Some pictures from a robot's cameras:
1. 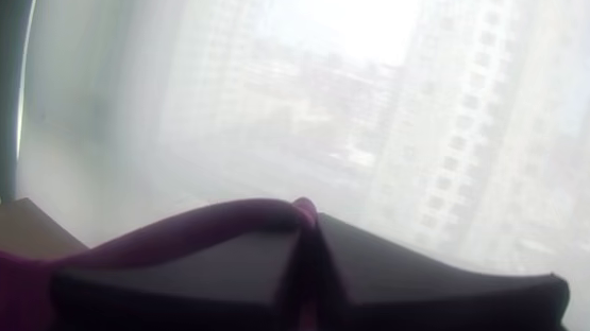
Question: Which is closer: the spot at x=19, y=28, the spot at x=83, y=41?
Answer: spot at x=83, y=41

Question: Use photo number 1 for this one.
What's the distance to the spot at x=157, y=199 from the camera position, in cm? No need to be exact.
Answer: 91

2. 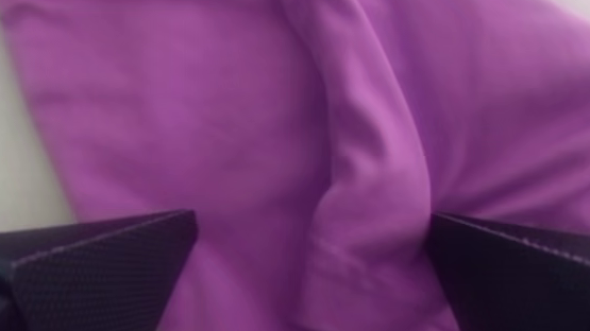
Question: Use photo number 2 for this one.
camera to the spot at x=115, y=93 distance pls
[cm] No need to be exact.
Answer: 11

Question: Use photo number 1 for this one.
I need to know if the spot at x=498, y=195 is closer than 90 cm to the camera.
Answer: Yep.

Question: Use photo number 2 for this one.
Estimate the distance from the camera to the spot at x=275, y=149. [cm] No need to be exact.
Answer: 10

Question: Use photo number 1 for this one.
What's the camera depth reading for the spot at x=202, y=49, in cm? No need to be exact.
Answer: 77

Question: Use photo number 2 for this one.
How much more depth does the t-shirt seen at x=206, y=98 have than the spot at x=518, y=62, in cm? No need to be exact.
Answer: 2

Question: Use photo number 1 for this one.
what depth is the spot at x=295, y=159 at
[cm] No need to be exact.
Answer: 76

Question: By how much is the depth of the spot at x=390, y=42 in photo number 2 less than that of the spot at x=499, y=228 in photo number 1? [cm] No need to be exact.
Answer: 54

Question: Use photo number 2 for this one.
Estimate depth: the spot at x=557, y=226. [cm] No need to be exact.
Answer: 9

